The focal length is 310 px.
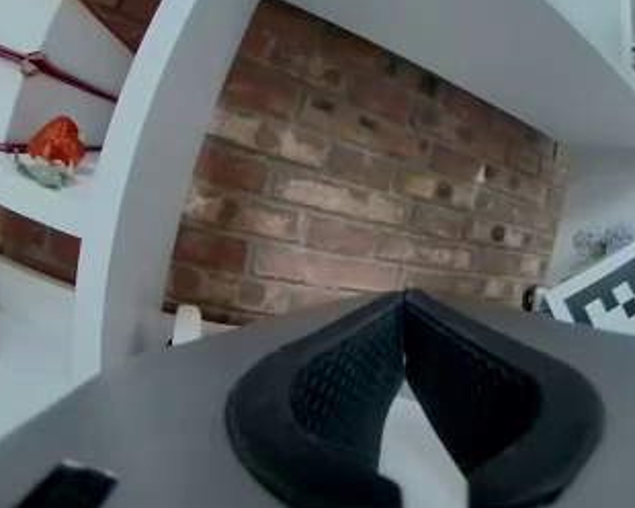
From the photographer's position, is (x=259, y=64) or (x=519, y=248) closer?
(x=259, y=64)

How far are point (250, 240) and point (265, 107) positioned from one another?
19.3 centimetres

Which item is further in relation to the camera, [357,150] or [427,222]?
[427,222]

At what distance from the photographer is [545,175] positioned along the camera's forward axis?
581 millimetres

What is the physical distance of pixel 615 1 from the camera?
177 millimetres

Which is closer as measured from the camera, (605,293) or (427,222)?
(605,293)

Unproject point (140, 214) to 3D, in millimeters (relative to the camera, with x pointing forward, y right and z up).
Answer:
(180, -104, 18)

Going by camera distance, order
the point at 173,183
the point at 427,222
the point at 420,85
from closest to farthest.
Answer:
the point at 173,183
the point at 420,85
the point at 427,222

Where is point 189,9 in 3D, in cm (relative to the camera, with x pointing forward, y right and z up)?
(11.5, -6.8, 10.6)

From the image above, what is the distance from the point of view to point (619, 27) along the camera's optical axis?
18.3 cm

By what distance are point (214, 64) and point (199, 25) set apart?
3.67 inches

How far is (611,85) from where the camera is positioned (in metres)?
0.22

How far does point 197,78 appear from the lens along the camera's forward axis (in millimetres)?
194

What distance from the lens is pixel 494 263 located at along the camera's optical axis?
60.7cm

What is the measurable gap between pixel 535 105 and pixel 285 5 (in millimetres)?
431

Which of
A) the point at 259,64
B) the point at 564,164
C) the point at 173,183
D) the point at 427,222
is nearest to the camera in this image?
the point at 173,183

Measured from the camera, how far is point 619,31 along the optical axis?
185mm

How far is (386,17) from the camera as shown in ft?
0.91

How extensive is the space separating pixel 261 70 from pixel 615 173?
679 millimetres

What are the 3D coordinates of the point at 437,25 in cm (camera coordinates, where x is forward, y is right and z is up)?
(25.6, 12.4, 24.7)

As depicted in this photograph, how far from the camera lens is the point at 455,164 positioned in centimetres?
51.1

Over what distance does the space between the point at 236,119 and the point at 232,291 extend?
0.25 meters

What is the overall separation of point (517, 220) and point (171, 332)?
658 millimetres
